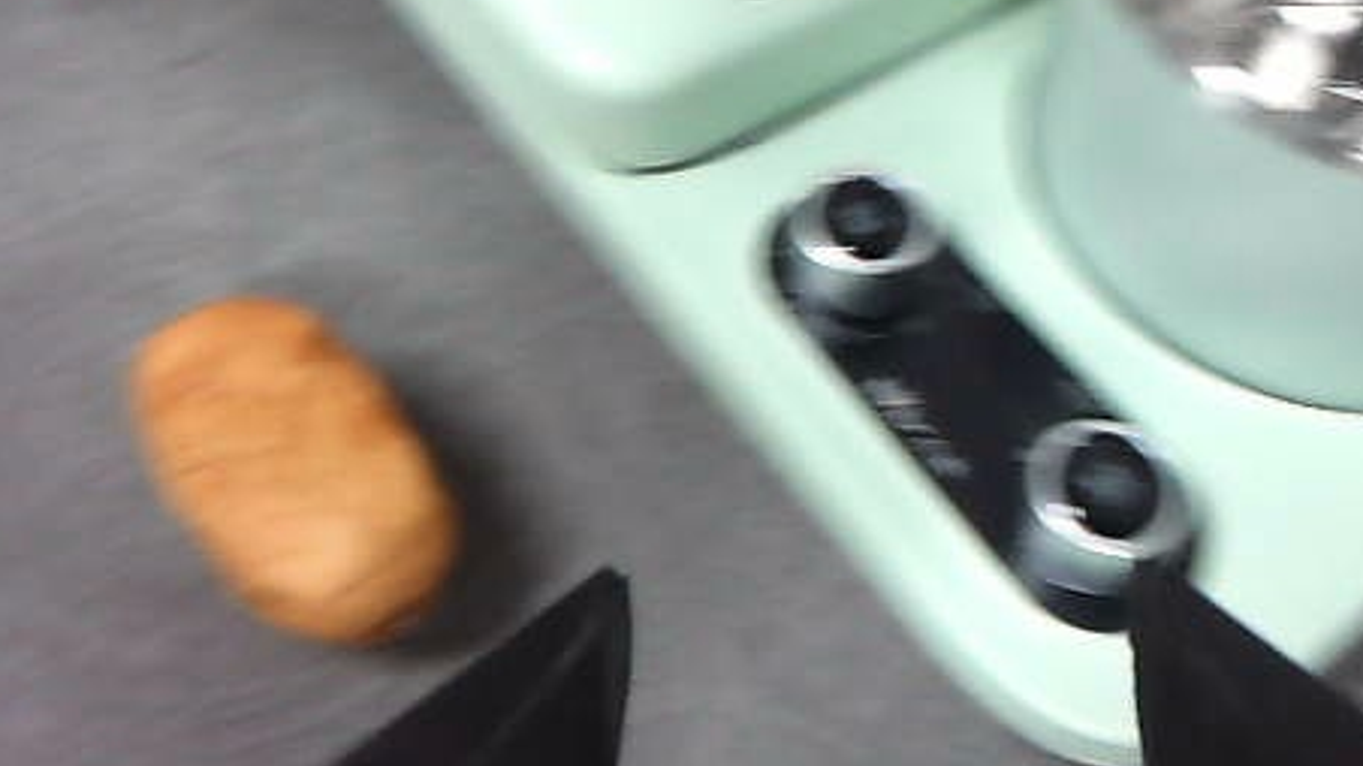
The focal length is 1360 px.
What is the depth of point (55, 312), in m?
0.37
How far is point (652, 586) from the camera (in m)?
0.35
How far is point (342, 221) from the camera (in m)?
0.40
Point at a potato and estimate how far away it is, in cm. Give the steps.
Location: (290, 468)
Opposite edges: (178, 316), (414, 622)
Apparent size = √((414 − 178)² + (622 − 316)²) = 386 px
Actual size ≈ 9.5 cm
Depth = focal length × actual size / apparent size = 1360 × 9.5 / 386 = 33.5 cm
